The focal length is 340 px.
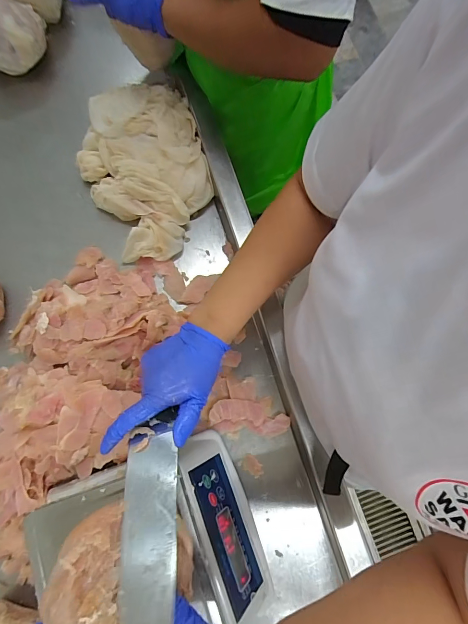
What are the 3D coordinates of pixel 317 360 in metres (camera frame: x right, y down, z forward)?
(0.080, 0.048, 0.336)

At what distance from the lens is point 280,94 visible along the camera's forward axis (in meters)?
0.65

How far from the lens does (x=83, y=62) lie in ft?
2.60

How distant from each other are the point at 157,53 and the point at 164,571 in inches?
29.51

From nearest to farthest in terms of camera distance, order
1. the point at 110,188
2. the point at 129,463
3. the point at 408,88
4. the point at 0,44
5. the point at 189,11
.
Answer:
the point at 408,88 < the point at 129,463 < the point at 189,11 < the point at 110,188 < the point at 0,44

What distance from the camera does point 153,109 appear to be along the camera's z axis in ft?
1.96

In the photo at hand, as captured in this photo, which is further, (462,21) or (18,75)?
(18,75)

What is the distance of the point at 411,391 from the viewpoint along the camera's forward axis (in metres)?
0.23

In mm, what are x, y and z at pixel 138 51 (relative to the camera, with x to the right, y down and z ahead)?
(-173, -460, 619)

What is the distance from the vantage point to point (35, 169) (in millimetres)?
614

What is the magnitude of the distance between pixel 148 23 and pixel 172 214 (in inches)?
10.42

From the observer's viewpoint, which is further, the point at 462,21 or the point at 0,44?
the point at 0,44

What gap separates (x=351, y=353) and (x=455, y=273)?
0.10m

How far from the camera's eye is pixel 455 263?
19.7 centimetres

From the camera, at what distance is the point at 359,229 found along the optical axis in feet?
0.84

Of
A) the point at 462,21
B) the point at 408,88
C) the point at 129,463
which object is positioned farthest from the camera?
the point at 129,463

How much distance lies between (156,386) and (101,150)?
47.1cm

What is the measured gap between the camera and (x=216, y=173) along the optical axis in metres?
0.57

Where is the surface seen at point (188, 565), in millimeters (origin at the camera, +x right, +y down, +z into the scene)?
(-41, 225, 290)

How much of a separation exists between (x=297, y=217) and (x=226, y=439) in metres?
0.34

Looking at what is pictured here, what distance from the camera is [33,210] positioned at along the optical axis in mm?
590

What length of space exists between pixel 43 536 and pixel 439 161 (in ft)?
1.55

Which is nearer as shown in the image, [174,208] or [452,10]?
[452,10]
